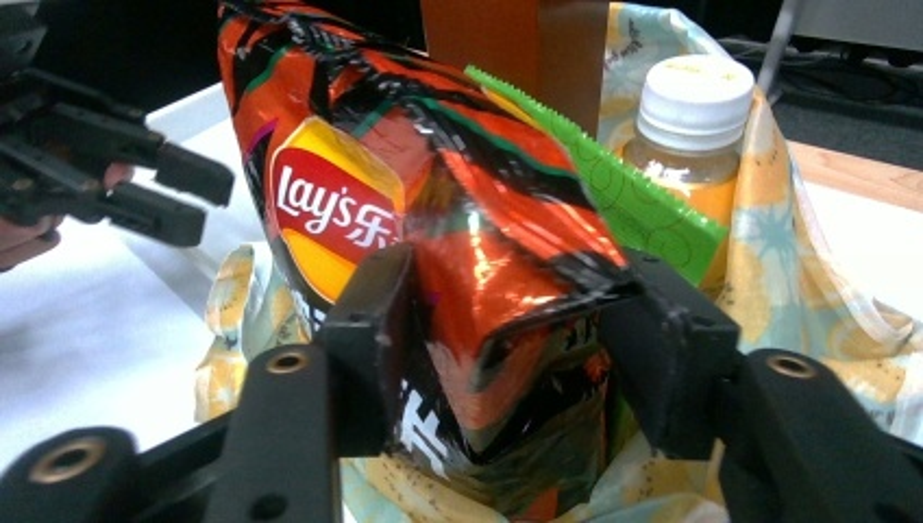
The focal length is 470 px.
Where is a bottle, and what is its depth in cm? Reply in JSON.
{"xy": [697, 92], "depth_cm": 13.3}
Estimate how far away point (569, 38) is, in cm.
17.0
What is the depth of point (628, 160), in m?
0.16
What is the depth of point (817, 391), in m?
0.06
